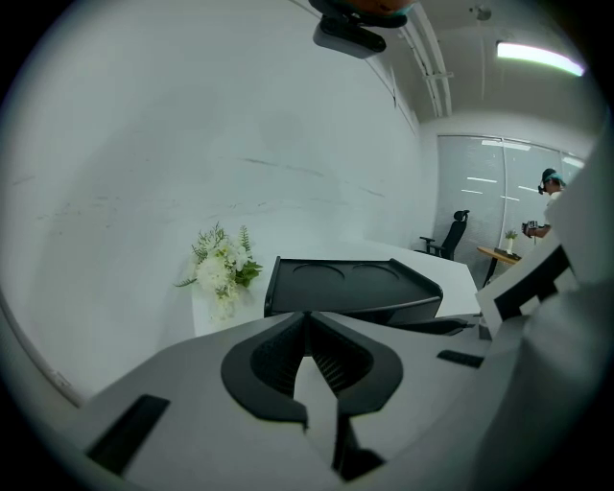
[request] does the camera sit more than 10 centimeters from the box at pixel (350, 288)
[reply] Yes
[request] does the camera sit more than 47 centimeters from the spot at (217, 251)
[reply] No
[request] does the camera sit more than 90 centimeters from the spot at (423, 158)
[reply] Yes
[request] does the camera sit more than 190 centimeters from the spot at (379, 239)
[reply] No
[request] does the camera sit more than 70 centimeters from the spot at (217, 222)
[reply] No
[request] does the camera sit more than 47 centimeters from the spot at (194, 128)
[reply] No
